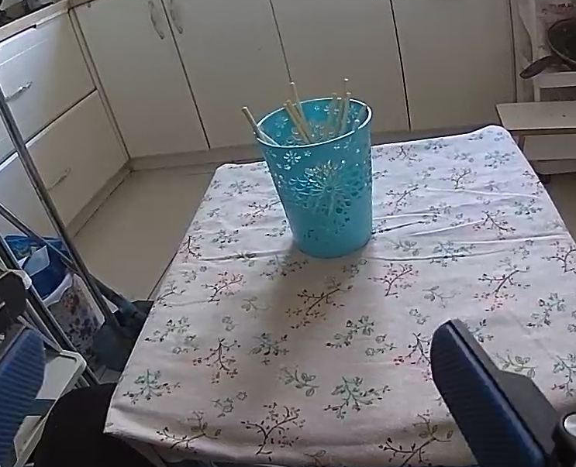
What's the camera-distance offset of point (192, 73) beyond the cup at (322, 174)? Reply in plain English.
Point (192, 73) is farther from the camera than the cup at (322, 174) by 1.09 m.
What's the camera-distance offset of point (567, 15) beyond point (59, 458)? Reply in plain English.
Point (567, 15) is farther from the camera than point (59, 458) by 0.73 m.
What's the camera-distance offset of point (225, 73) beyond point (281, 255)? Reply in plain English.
Point (225, 73) is farther from the camera than point (281, 255) by 0.97 m.
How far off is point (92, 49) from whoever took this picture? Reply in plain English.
The range from the camera to point (92, 49) is 1.60 m.
